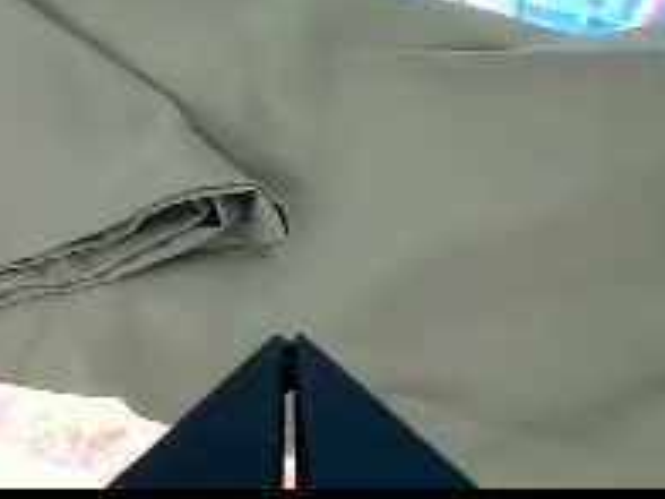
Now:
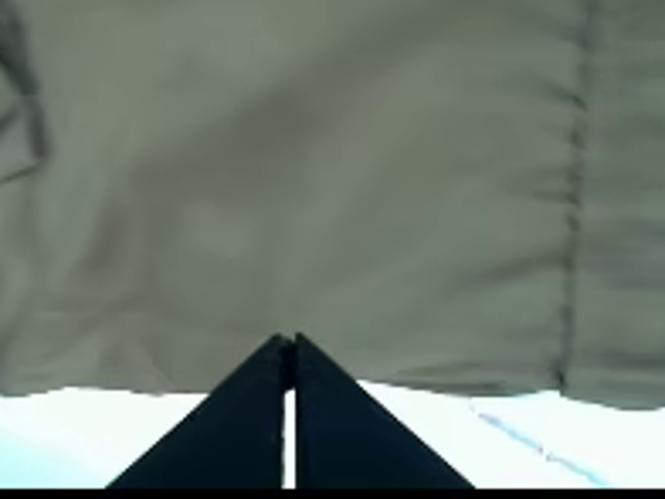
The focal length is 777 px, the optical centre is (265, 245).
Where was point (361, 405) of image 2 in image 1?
on the gripper
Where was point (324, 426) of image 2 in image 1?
on the gripper
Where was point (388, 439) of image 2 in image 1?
on the gripper
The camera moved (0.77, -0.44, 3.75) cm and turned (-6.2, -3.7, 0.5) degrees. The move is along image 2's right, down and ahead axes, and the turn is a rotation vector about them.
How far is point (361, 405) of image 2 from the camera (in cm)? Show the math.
Same point in image 1: it moves with the camera, so can't triangulate
Depth ≈ 13.0 cm
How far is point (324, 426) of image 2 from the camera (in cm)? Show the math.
Same point in image 1: it moves with the camera, so can't triangulate
Depth ≈ 12.1 cm
